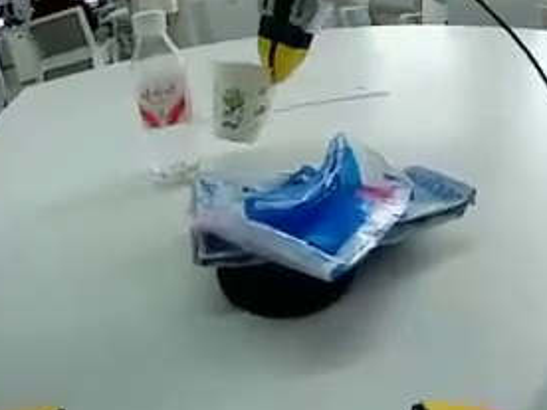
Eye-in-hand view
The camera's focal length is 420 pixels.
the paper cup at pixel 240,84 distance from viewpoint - 15.4 in
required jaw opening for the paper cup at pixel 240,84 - 2.2 in
